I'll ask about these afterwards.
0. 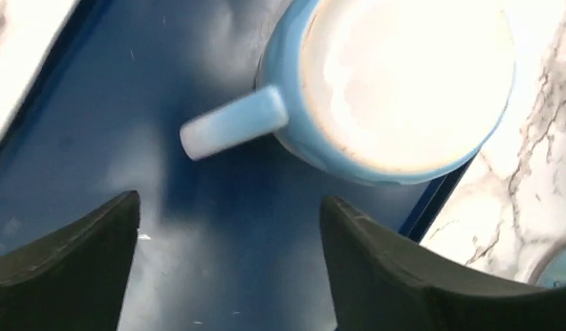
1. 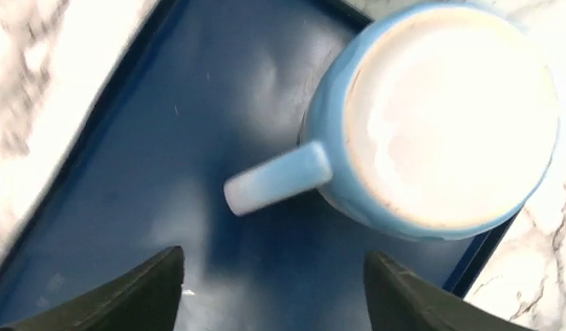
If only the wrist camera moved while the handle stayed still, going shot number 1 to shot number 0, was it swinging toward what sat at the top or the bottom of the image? the bottom
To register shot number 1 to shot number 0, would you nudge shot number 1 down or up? up
